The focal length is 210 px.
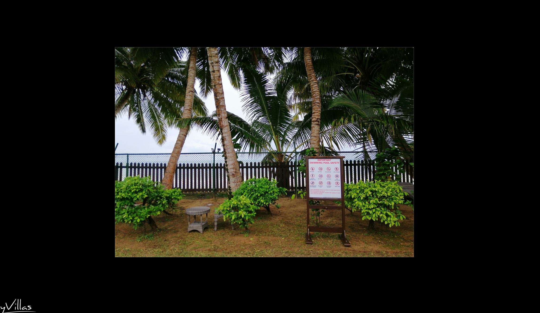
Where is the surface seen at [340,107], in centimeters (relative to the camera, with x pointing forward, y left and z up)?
(661, -221, 154)

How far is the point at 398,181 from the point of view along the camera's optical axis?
4.75m

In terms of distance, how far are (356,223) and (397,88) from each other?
2856mm

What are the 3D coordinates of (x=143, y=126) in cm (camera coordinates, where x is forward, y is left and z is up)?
(1303, 794, 189)

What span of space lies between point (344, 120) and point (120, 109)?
1184cm

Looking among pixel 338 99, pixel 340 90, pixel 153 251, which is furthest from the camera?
pixel 340 90

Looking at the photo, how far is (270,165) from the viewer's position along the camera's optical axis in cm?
757

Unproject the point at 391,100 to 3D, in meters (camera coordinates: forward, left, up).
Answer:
(4.32, -2.45, 1.14)

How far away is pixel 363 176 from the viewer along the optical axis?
7964mm

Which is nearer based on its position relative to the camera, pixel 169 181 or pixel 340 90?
pixel 169 181

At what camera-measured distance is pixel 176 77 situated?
35.3ft

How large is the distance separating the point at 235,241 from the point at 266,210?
179 cm

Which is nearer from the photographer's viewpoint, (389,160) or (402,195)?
(402,195)

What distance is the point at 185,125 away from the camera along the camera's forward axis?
6.01 meters

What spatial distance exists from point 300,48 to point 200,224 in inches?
242

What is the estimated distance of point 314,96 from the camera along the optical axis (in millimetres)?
5574

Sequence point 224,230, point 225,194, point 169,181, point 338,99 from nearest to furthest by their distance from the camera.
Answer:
point 224,230 < point 338,99 < point 169,181 < point 225,194

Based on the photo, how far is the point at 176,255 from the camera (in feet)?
10.7

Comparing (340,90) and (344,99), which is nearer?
(344,99)

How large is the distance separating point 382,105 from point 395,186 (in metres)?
1.75

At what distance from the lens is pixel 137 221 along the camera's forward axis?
3418mm

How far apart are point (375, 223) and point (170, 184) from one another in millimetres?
5379

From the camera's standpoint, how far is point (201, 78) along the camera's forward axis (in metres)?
9.00
